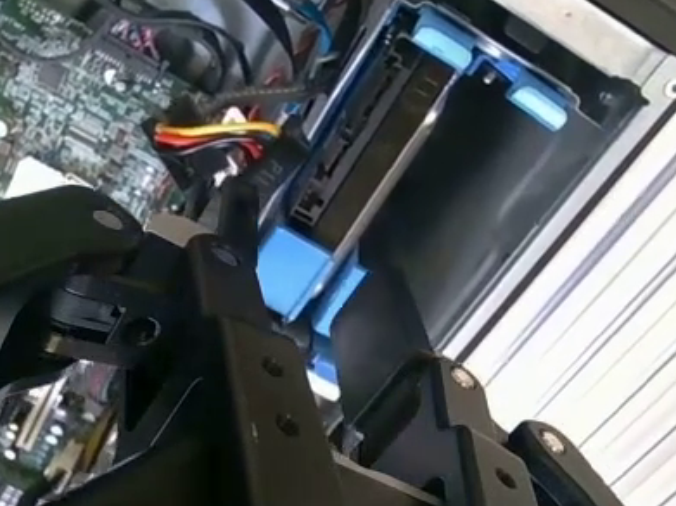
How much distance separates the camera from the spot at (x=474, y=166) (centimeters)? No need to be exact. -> ~27 cm
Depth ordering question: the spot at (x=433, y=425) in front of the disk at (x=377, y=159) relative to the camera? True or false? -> true
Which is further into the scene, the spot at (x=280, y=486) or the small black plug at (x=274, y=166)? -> the small black plug at (x=274, y=166)
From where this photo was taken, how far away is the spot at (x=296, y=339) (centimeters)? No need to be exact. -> ~23 cm
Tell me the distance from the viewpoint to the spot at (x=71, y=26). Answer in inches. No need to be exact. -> ~12 in
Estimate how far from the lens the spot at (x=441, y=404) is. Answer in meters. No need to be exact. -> ~0.11 m
